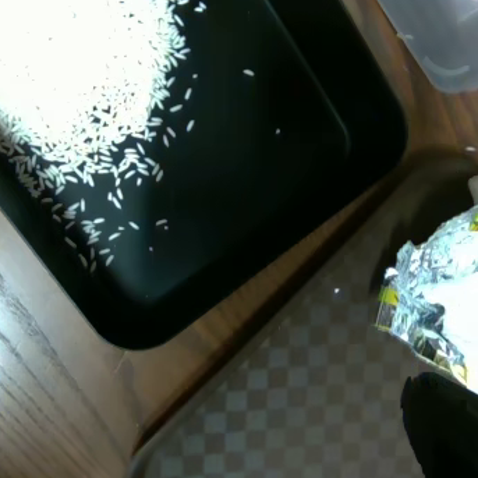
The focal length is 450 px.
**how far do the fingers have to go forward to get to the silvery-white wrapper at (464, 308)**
138 mm.

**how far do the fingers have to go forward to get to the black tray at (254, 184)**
170 mm.

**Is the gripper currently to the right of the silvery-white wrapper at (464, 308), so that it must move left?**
Nope.

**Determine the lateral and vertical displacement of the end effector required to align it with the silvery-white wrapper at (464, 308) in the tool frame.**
Right: 153 mm, then down: 73 mm.

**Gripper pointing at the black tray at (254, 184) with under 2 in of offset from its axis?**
Yep.

